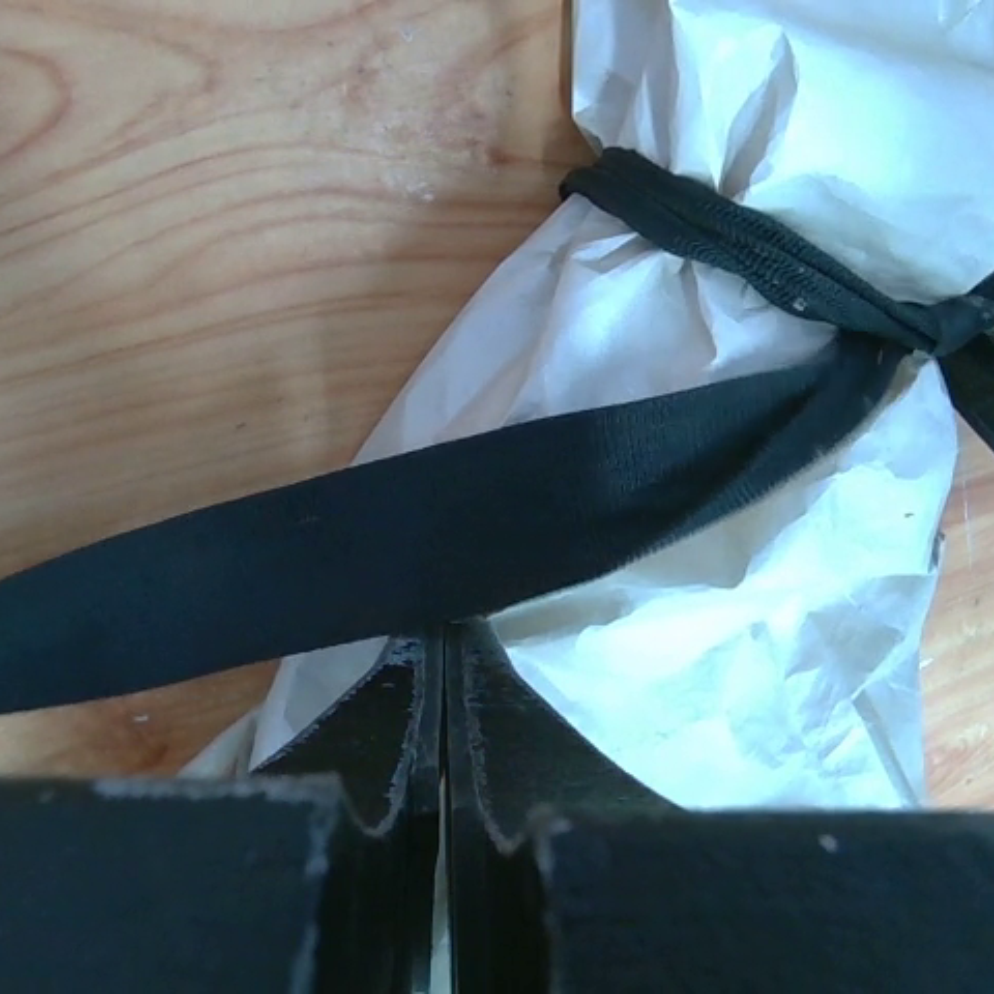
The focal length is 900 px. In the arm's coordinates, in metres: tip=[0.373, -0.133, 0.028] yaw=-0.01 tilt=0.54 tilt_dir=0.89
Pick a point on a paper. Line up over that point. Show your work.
Paper: pixel (928, 125)
Spot straight below the gripper: (410, 556)
Offset right in the picture ≈ 0.053 m
Offset up in the picture ≈ 0.077 m
Picture right, in the arm's axes = (cos(yaw), sin(yaw)) = (cos(-0.01), sin(-0.01)) = (1.000, -0.010)
Picture up, in the arm's axes = (-sin(yaw), cos(yaw)) = (0.010, 1.000)
Move = offset right × picture right + offset up × picture up = 0.053 × (1.000, -0.010) + 0.077 × (0.010, 1.000) = (0.054, 0.076) m
Target = tip + move = (0.373, -0.133) + (0.054, 0.076) = (0.427, -0.057) m
Distance to move = √(0.054² + 0.076²) = 0.093 m
Already lined up (within 0.02 m)? 0.093 ≥ 0.02, so no
